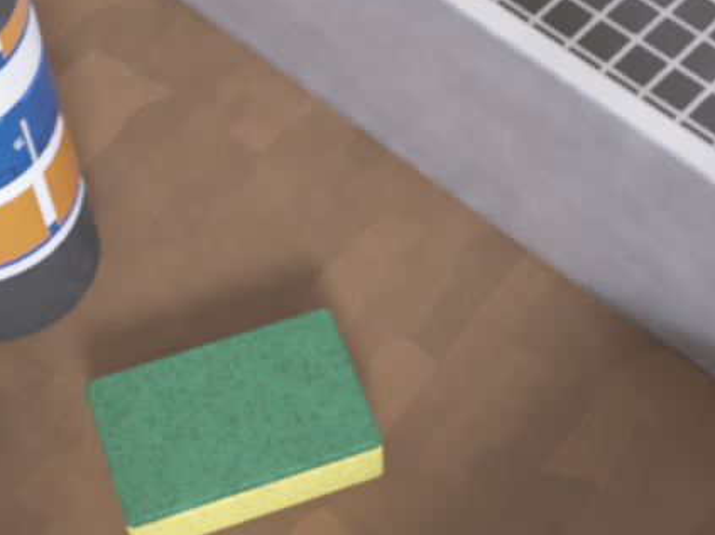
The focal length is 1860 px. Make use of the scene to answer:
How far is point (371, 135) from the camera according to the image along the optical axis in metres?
0.740

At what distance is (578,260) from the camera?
26.12 inches

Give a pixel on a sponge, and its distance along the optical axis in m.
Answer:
(234, 429), 0.642 m

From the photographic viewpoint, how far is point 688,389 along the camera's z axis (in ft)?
2.204

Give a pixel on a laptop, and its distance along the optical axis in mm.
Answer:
[693,19], 752 mm

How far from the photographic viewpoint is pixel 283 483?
638mm

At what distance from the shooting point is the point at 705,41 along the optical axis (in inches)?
29.34

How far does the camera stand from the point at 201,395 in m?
0.650

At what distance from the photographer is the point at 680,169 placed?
475 mm

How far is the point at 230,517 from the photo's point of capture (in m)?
0.644
